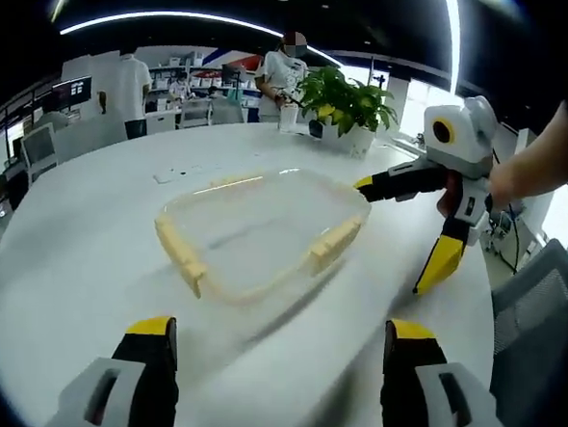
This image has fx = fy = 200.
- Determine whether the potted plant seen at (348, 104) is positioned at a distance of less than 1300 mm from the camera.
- Yes
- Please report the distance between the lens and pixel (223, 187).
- 177 mm
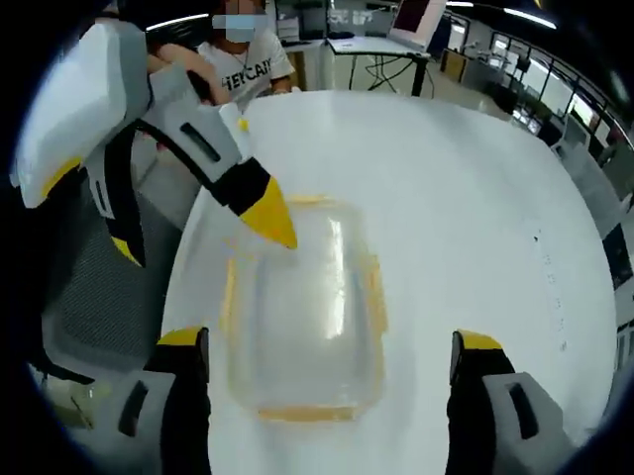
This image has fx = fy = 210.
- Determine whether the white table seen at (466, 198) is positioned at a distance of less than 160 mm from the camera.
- No
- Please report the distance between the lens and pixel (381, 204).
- 271 mm
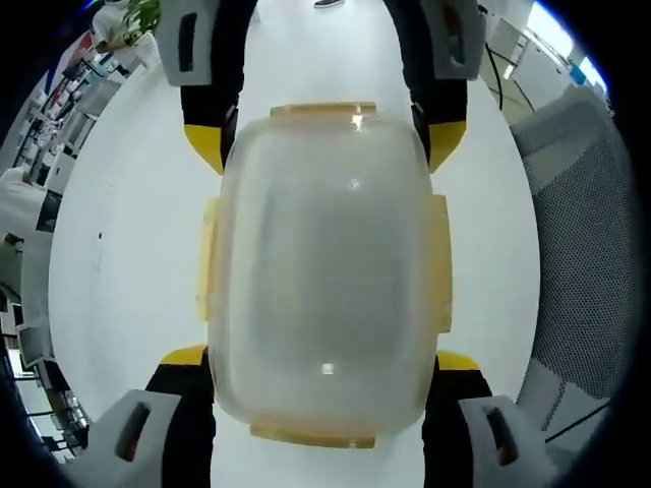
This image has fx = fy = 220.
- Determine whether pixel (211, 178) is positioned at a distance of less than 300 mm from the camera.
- Yes
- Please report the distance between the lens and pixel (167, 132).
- 219 mm
